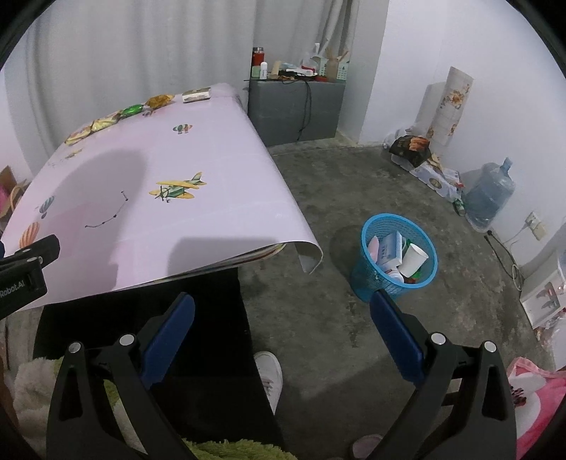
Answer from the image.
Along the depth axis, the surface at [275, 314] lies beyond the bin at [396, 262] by 8.7 cm.
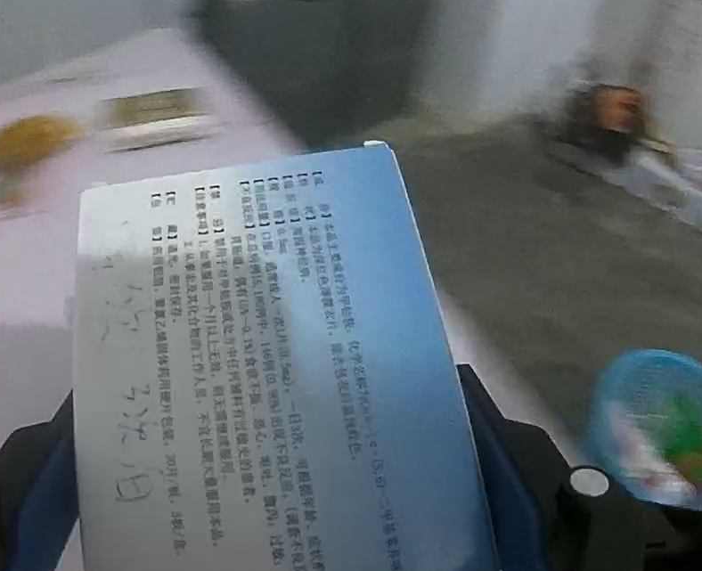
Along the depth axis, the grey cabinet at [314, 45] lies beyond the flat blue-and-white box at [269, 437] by 96.3 cm.
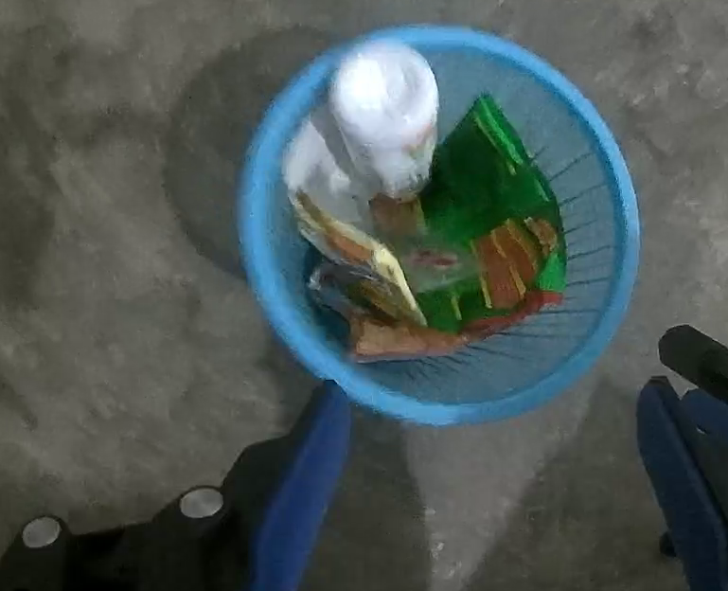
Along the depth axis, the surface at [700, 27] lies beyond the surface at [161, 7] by 15.9 cm.
